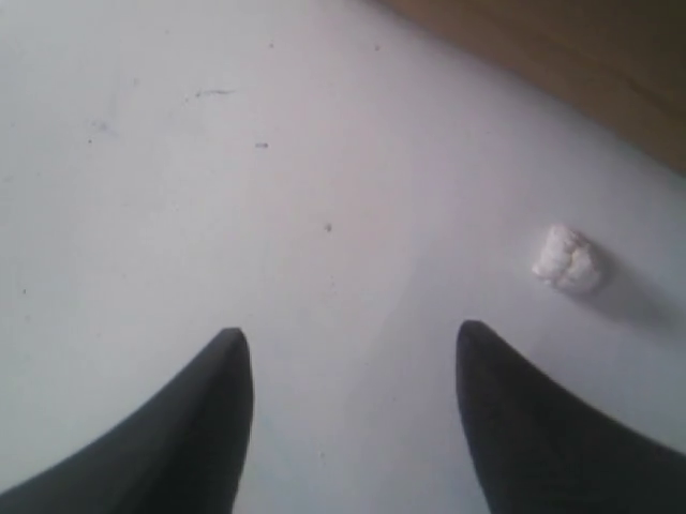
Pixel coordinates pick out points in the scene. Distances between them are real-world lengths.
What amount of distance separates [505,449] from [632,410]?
0.310ft

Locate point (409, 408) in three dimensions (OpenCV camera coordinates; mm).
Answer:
(21, 53, 162)

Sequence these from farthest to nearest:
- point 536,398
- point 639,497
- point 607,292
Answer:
1. point 607,292
2. point 536,398
3. point 639,497

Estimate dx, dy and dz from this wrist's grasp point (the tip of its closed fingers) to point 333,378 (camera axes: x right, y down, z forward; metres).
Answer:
(-0.002, 0.014, 0.047)

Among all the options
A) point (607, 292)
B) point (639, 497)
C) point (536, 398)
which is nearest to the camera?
point (639, 497)

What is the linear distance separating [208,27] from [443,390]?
0.475 ft

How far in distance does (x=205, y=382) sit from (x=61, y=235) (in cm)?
12.6

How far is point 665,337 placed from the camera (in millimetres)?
151

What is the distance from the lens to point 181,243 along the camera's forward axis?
0.590 ft

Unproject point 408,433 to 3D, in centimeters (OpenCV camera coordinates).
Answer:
(2.0, 6.1, 16.1)

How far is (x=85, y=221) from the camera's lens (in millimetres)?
187

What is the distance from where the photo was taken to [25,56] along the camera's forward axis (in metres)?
0.196

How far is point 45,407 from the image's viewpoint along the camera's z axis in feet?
0.602

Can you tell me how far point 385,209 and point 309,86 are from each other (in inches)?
1.92

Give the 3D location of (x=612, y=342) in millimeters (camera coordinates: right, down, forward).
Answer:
(78, 31, 153)

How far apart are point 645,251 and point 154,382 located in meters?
0.158

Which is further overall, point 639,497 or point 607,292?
point 607,292

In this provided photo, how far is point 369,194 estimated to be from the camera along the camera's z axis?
0.170 metres

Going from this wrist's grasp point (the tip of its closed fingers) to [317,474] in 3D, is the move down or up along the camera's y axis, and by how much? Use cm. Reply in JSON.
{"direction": "down", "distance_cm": 4.3}

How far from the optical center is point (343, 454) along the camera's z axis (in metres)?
0.164

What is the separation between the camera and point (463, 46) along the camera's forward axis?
16.7cm

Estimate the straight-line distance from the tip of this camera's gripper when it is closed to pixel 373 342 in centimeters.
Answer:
4.7

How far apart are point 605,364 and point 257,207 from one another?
116 mm

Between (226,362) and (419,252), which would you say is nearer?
(226,362)

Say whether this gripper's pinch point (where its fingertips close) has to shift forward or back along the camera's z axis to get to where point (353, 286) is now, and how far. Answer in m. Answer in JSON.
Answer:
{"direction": "forward", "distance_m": 0.048}

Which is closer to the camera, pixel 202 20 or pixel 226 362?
pixel 226 362

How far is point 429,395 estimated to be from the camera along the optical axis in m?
0.161
